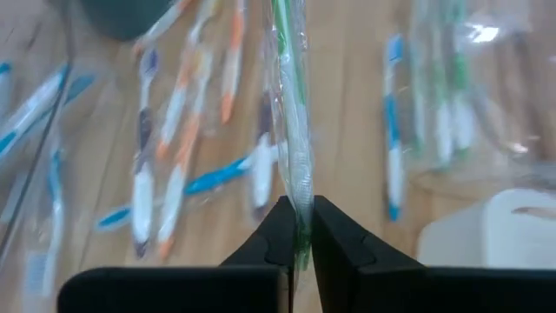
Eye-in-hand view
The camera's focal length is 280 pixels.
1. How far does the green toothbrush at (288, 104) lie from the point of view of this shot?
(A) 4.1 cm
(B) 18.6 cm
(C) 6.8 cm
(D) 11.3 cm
(D)
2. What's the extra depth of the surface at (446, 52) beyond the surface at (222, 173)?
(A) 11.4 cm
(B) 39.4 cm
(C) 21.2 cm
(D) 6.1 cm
(D)
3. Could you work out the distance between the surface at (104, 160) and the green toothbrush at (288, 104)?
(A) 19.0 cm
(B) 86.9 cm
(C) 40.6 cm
(A)
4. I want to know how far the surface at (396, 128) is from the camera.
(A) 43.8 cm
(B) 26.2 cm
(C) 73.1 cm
(B)
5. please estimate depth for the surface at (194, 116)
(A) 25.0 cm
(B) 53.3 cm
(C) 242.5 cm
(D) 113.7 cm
(A)
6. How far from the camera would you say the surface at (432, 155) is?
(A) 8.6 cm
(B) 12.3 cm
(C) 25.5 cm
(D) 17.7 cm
(C)
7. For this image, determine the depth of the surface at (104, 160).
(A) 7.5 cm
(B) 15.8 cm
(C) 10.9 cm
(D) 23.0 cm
(D)
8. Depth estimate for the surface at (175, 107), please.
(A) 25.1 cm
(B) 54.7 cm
(A)
